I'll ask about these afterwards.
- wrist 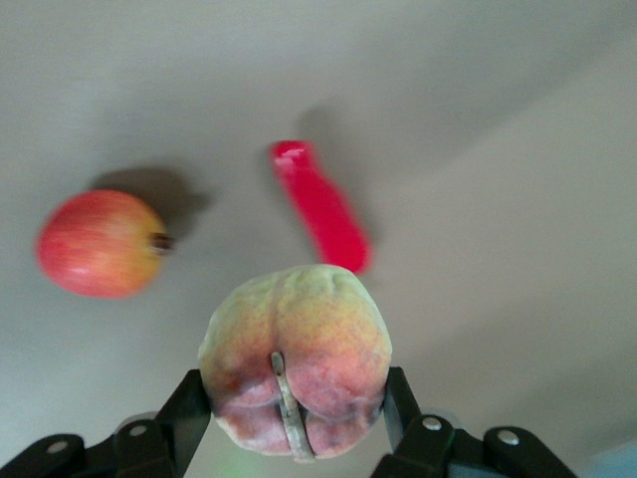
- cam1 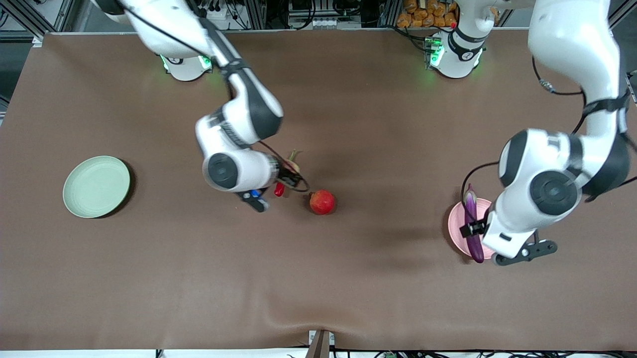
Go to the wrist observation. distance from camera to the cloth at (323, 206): 285 millimeters
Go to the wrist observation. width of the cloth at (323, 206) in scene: 36 millimeters
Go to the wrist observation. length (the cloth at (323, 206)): 121 millimeters
